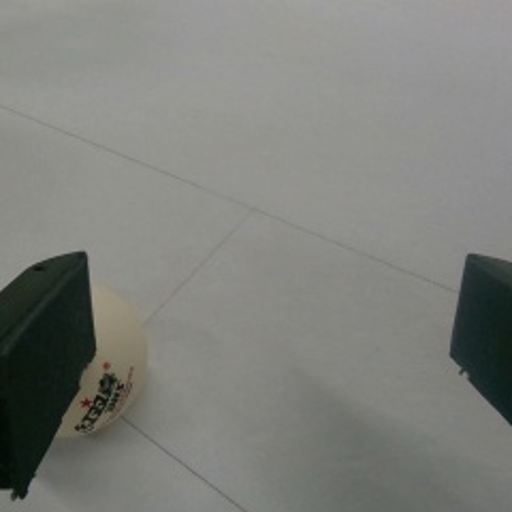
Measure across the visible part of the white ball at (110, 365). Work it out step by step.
Physical span ≈ 3.3 cm
Opposite edges: (95, 429), (125, 303)
Apparent span = sqrt((125 - 95)^2 + (429 - 303)^2) = 130 px
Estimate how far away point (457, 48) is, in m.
0.265
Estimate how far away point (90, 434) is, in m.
0.130
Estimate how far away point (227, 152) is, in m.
0.215
